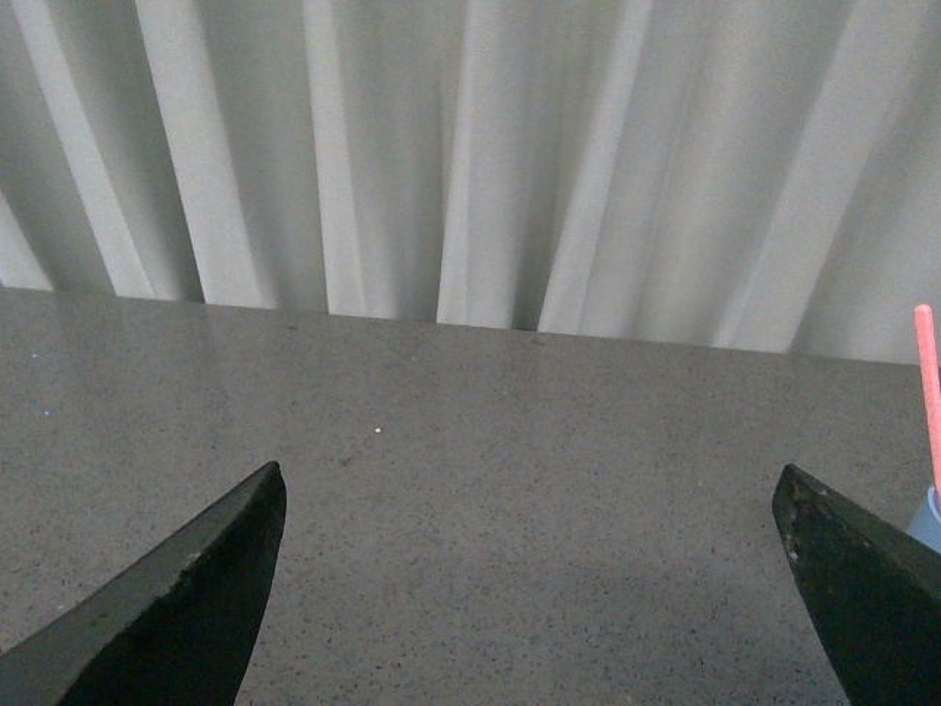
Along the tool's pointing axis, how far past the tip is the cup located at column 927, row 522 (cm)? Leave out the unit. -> 16.1
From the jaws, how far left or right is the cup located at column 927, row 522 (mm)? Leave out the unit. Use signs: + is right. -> 249
